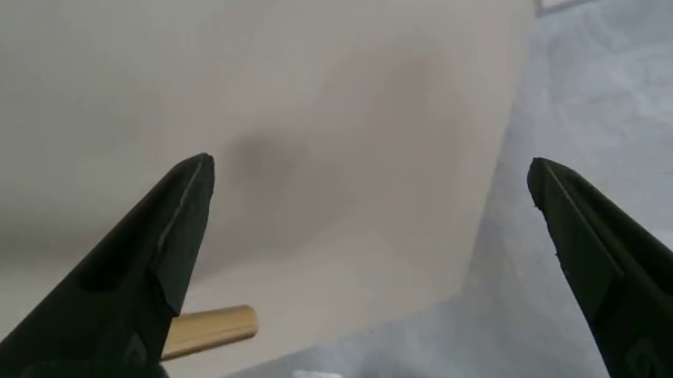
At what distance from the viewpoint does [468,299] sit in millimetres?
635

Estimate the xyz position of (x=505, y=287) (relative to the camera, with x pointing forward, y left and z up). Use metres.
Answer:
(0.610, -0.246, -0.143)

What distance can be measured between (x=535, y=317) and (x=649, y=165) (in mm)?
252

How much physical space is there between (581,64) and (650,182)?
19.1 centimetres

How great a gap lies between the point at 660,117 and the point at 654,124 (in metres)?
0.012

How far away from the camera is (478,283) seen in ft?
2.070

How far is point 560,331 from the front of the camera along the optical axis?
567mm

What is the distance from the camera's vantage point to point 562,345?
1.850 feet

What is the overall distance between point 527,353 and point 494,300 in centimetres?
8.0

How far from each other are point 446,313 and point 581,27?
47.4cm

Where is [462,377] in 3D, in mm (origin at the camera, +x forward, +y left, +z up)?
(627, -187, -280)

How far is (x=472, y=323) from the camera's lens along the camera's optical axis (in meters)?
0.628

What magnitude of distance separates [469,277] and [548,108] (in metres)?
0.279

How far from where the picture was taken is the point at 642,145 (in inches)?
21.42

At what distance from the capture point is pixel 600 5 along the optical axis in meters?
0.597

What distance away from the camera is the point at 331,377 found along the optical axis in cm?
73.9

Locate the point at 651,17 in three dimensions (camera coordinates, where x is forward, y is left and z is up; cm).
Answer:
(56.0, -43.4, 23.7)

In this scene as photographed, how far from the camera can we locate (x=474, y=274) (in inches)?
25.01
